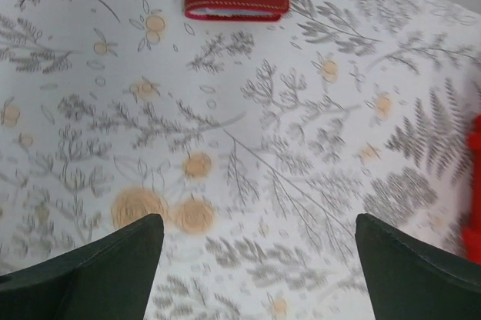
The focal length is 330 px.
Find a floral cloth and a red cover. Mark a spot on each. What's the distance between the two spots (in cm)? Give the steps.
Floral cloth: at (251, 129), depth ~ 26.0 cm
Red cover: at (242, 4), depth ~ 22.2 cm
Difference across the image ~ 8.0 cm
Depth difference = 26.0 - 22.2 = 3.8 cm
Straight-line distance = sqrt(difference across the image**2 + depth difference**2) = sqrt(8.0**2 + 3.8**2) = 8.9 cm
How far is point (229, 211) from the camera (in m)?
0.26
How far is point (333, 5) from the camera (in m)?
0.27
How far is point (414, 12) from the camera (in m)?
0.29
